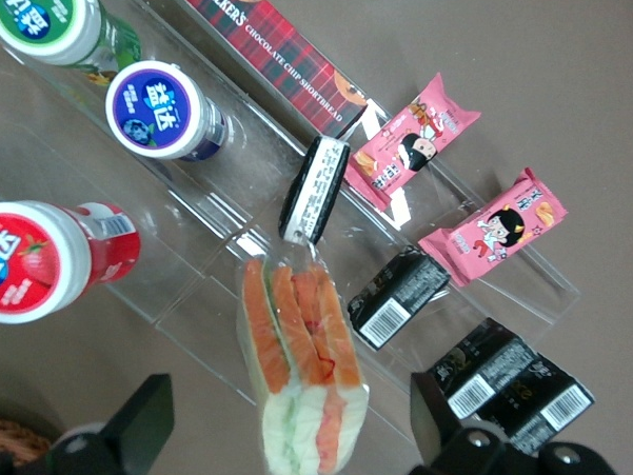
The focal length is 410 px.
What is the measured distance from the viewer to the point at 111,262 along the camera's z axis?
0.227 m

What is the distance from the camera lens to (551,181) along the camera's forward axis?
0.417m

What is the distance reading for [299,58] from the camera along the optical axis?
28.8cm

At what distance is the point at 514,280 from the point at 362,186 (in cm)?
20.3

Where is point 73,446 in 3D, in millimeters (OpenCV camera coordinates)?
(-57, 49, 94)

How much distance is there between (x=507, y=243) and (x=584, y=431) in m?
0.268

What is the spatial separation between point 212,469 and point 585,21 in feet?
1.985

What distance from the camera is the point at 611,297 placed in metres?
0.433

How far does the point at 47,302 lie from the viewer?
0.593 feet

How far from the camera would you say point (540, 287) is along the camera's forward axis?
1.405 feet

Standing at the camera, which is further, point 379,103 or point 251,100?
point 379,103

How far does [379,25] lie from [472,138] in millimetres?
145

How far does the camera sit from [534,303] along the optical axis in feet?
1.410

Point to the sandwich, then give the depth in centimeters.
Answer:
[301,370], 16.9 centimeters

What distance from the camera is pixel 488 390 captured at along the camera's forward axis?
285mm

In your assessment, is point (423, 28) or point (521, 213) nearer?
point (521, 213)

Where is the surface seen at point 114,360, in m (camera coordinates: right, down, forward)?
(-0.210, 0.128, 0.421)

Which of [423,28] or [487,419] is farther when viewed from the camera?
[423,28]
